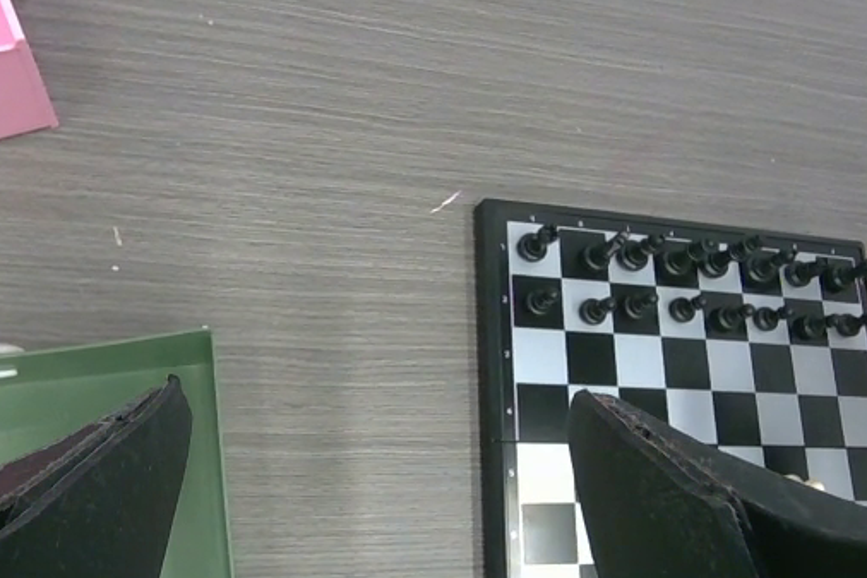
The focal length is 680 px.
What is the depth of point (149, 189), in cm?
36.4
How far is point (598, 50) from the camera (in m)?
0.463
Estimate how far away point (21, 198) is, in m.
0.346
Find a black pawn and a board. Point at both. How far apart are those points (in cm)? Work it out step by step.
Black pawn: at (535, 244), depth ≈ 38.2 cm
Board: at (794, 403), depth ≈ 41.2 cm
Offset across the image ≈ 19.2 cm
Depth offset = 41.2 − 38.2 = 3.0 cm
Total distance = √(offset across the image² + depth offset²) = √(19.2² + 3.0²) = 19.4 cm
